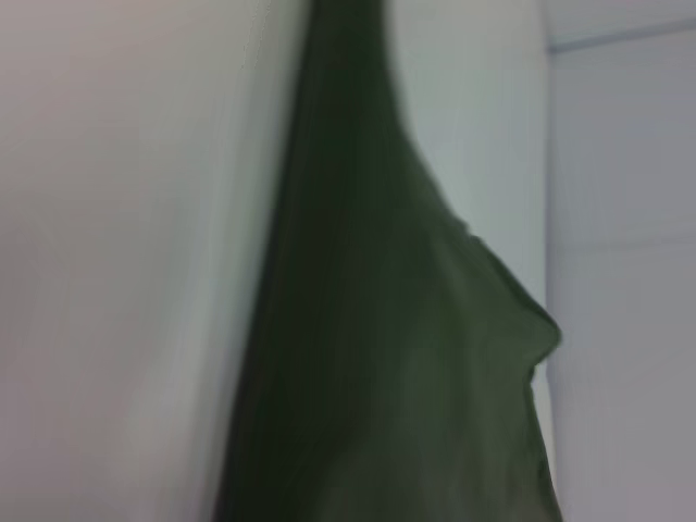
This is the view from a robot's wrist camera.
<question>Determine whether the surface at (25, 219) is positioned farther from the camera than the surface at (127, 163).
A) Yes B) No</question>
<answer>B) No</answer>
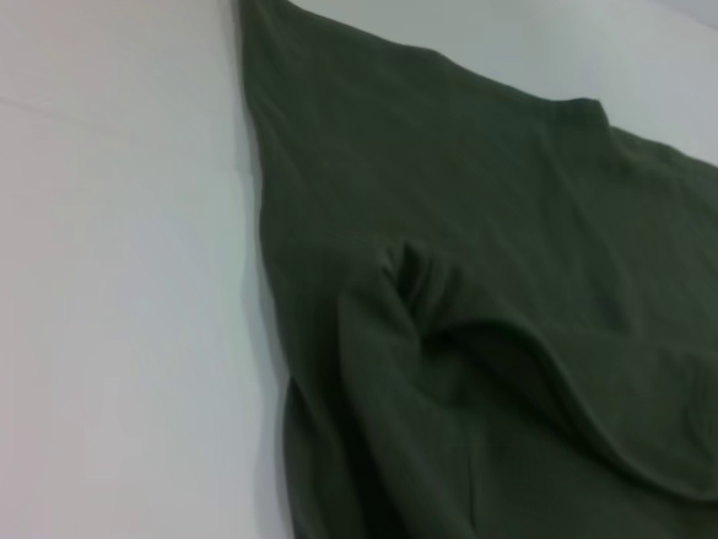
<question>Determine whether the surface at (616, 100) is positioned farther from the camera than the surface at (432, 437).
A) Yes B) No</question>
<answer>A) Yes</answer>
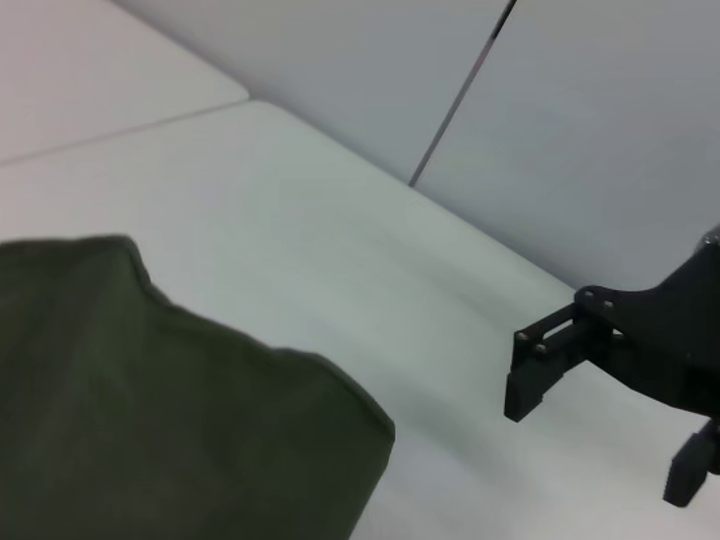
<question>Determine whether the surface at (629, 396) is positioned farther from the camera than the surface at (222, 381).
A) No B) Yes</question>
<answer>B) Yes</answer>
